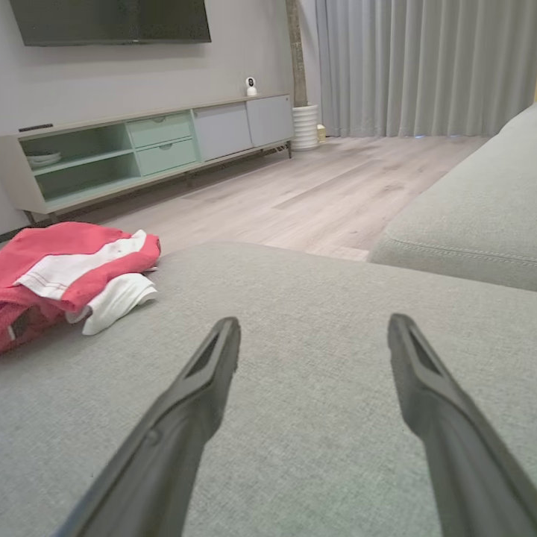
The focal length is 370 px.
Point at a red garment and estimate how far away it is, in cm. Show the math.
Position in the image: (64, 259)
Opposite edges: (3, 248), (48, 327)
Span in pixels = sqrt((48 - 3)^2 + (327 - 248)^2) = 91 px
Actual span ≈ 8.2 cm
Distance from the camera = focal length * actual span / span in pixels = 370 * 8.2 / 91 = 33.3 cm
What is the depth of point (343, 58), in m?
3.49
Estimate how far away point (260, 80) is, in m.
3.03
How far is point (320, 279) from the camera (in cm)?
37.7
